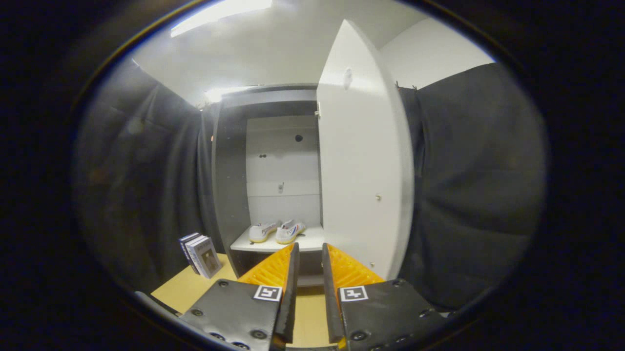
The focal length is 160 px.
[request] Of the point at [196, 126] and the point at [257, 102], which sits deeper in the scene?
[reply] point at [196, 126]
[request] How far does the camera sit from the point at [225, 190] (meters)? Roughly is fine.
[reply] 0.48
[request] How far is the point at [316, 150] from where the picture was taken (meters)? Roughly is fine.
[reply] 0.75
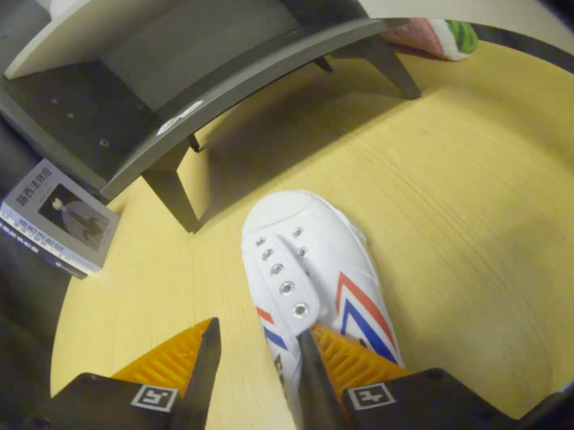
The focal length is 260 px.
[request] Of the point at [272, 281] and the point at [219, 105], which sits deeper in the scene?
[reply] point at [219, 105]
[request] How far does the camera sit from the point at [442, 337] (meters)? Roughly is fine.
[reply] 0.11
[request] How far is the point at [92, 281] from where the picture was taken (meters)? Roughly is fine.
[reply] 0.39
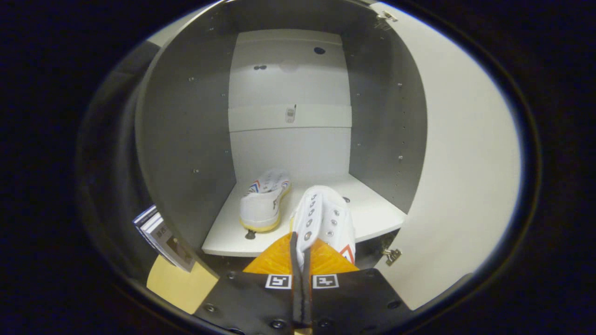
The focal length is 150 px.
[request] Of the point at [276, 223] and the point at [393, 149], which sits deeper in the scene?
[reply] point at [393, 149]
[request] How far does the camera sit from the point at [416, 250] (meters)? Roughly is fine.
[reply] 0.16
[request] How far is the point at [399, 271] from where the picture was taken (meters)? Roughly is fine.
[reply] 0.18
